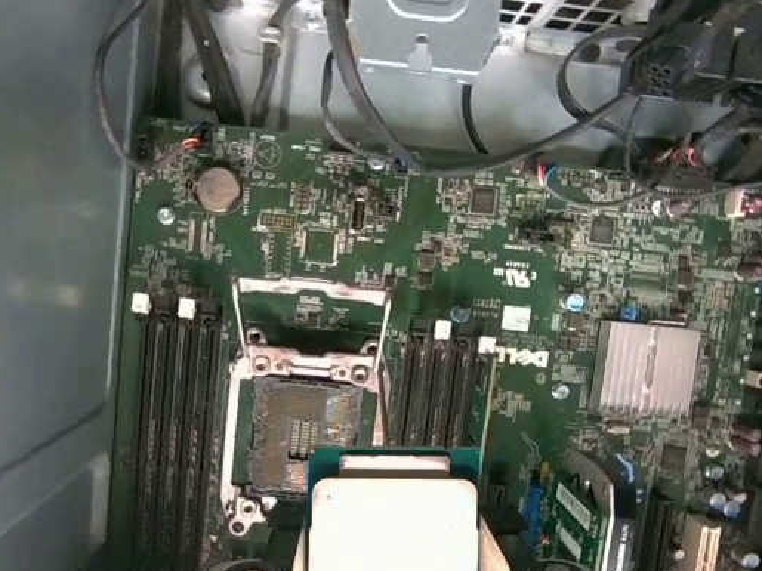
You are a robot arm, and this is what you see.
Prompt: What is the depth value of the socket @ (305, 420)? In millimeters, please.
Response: 281mm.

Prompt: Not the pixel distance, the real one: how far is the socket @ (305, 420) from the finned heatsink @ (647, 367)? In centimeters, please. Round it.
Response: 16cm.

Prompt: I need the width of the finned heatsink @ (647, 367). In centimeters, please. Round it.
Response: 5cm.

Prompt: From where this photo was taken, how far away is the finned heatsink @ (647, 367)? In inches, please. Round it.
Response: 11in.

